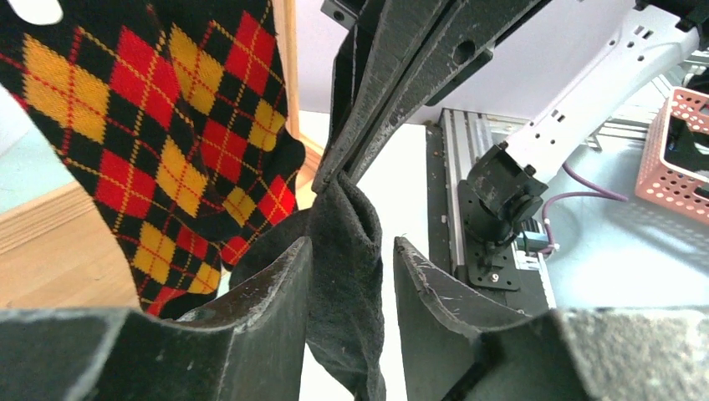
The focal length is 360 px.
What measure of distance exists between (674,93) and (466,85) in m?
0.42

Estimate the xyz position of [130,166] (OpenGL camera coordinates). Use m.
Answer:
(-0.135, 0.021, -0.214)

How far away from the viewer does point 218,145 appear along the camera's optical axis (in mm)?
253

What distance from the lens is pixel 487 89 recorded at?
0.71m

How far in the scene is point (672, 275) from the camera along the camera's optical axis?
1.713 feet

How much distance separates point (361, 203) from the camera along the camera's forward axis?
0.14 metres

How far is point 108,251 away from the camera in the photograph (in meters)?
0.48

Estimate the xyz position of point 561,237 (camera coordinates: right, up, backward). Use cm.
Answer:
(31.9, -5.6, -55.6)

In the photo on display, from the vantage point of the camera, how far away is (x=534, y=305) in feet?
1.56

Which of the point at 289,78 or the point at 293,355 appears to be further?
the point at 289,78

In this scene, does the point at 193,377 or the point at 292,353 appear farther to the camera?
the point at 292,353

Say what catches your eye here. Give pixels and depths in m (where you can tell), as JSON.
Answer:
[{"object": "black bracket", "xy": [493, 271], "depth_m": 0.499}, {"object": "pink mesh basket", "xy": [677, 154]}]

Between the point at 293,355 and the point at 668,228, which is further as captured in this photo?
the point at 668,228

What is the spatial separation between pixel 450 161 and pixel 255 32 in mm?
502

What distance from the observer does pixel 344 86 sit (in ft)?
0.57

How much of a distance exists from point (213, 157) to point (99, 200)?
0.07m

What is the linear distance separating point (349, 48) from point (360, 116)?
0.06m

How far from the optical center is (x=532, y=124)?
1.423ft
